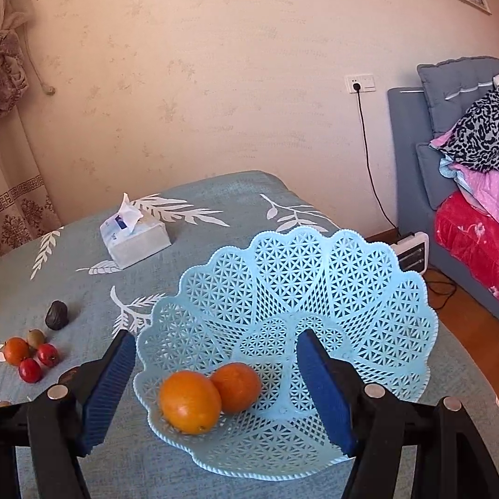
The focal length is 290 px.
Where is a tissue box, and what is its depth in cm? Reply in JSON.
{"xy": [147, 239], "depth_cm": 42.7}
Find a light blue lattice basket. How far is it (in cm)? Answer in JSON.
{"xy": [243, 306], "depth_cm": 27.2}
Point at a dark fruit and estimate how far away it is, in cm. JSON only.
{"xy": [57, 318], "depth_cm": 33.3}
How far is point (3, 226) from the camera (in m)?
0.781
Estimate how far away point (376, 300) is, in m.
0.204
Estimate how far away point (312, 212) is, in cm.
41.7
